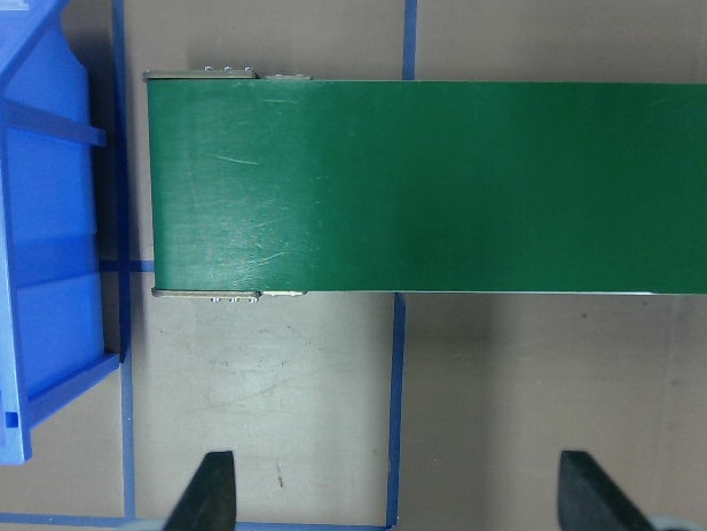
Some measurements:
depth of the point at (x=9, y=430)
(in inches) 12.8 inches
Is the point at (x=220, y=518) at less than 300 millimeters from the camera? yes
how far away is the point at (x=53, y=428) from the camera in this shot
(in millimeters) 470 millimeters
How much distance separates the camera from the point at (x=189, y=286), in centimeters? 39.0 centimeters
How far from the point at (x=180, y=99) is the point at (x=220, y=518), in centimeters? 31.4 centimeters
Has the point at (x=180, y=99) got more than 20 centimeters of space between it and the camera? yes
